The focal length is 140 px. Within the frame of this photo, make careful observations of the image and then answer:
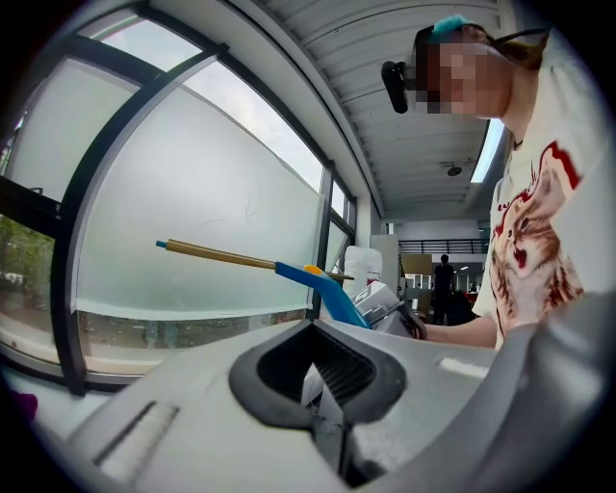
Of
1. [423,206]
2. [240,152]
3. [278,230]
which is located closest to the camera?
[240,152]

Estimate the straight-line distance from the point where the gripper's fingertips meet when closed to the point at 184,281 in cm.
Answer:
76.8

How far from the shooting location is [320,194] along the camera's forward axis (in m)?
1.54

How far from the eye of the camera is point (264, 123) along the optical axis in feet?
2.94

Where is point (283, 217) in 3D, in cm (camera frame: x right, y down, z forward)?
(-19.3, -23.5, 108.1)

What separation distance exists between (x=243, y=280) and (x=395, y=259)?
1.83m

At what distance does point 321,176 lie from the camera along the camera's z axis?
1.61 m

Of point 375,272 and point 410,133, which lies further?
point 410,133

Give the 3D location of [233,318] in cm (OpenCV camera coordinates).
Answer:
(-49.3, 46.1, 83.3)

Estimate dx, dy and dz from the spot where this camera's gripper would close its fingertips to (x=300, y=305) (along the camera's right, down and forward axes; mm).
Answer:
(-83, 488, 1189)

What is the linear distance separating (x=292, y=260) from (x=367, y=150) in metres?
1.77

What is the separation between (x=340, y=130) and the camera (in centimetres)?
127.7

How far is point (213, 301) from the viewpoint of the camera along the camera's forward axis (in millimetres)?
684

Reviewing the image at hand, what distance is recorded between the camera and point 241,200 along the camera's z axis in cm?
79.7

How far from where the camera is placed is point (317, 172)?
152.3cm

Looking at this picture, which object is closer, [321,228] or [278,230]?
[278,230]

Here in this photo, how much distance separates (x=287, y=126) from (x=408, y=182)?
2.04 metres

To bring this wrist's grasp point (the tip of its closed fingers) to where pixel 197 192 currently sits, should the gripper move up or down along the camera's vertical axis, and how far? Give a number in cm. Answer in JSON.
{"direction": "up", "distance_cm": 33.4}

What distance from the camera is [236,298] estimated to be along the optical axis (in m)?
0.80

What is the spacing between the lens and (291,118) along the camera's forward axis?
1117 millimetres

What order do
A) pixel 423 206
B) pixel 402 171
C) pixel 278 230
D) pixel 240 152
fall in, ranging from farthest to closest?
pixel 423 206 → pixel 402 171 → pixel 278 230 → pixel 240 152

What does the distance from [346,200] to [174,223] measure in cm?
210.5

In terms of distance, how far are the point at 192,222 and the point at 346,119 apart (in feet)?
5.22

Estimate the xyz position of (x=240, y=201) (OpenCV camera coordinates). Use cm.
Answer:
(-40.9, -27.5, 79.5)

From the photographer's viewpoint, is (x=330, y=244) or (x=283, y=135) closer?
(x=283, y=135)

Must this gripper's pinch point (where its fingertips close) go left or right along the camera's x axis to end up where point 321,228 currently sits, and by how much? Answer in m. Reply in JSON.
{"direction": "right", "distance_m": 0.128}

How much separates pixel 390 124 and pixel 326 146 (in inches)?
31.36
